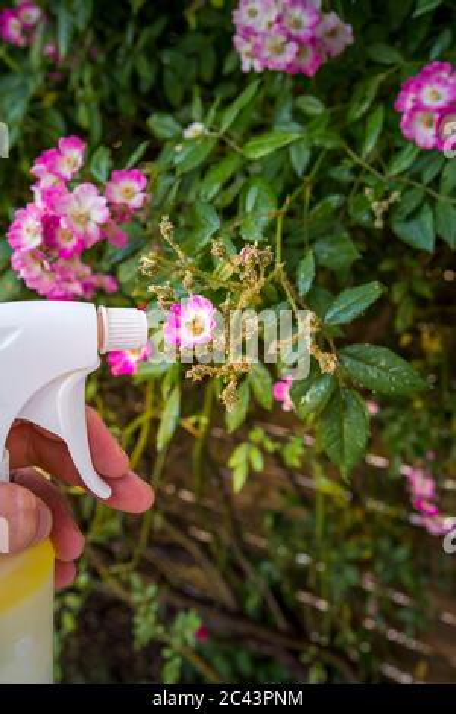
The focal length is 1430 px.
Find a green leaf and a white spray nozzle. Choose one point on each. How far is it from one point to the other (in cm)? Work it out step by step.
Green leaf: at (380, 369), depth ≈ 85.5 cm
White spray nozzle: at (122, 328), depth ≈ 76.3 cm
Difference across the image ≈ 15.0 cm
Depth difference = 85.5 - 76.3 = 9.2 cm
Straight-line distance = sqrt(difference across the image^2 + depth difference^2) = sqrt(15.0^2 + 9.2^2) = 17.6 cm
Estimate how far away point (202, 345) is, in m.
0.794
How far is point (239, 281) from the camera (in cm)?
82.9
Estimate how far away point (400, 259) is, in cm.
114.9
